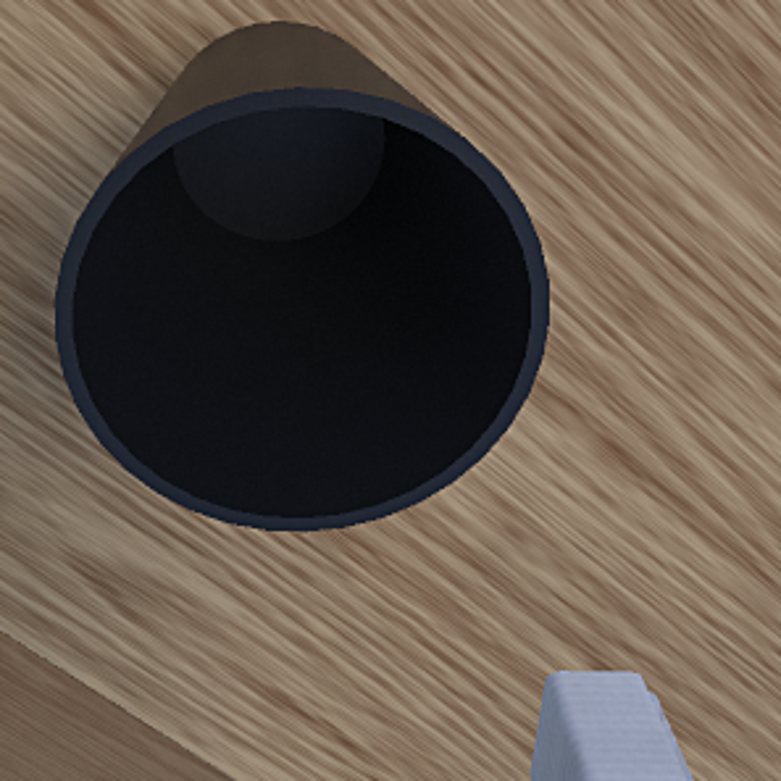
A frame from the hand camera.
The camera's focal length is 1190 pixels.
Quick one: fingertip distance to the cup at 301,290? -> 164 mm.
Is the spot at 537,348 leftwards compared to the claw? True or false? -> False.
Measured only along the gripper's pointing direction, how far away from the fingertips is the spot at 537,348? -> 85 mm.
